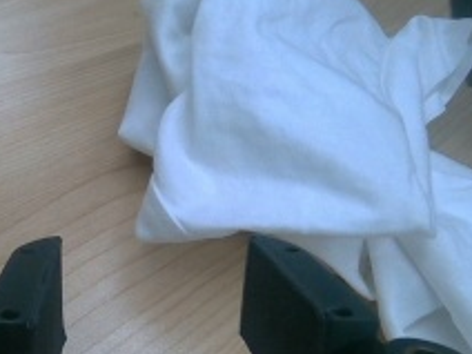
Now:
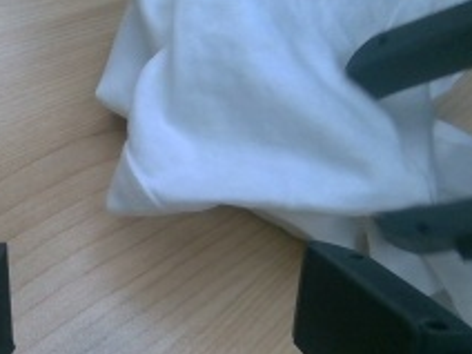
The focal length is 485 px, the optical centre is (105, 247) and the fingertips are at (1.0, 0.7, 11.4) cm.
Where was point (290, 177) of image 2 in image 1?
[303, 206]
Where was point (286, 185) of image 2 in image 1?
[299, 213]
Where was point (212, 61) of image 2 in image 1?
[228, 104]
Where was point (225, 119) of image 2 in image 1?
[243, 154]
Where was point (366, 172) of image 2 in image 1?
[371, 201]
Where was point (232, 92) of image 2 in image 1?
[248, 130]
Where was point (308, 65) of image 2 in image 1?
[316, 107]
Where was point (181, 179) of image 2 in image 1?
[204, 208]
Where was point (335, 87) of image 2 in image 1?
[341, 126]
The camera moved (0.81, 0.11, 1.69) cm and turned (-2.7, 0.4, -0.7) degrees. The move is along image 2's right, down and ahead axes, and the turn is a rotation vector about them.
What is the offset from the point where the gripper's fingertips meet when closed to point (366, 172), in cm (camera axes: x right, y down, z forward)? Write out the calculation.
Match in image 1: (371, 201)
Lens distortion: small
Corrected for the turn = (371, 201) rotated by (2.7, -0.4, 0.7) degrees = (369, 181)
Disparity in y = 181 − 172 = 9 px, too small to triangulate
Estimated depth ≈ 13.0 cm
Right of the camera = (x − centre x) × depth / focal length = (366 − 105) × 13.0 / 485 = 7.0 cm
Down from the camera = (y − centre y) × depth / focal length = (172 − 247) × 13.0 / 485 = -2.0 cm
From the fingertips = (right, down, depth) − fingertips = (7.0, -2.0, 13.0) − (1.0, 0.7, 11.4) = (6.0, -2.7, 1.6) cm
Between the fingers? no
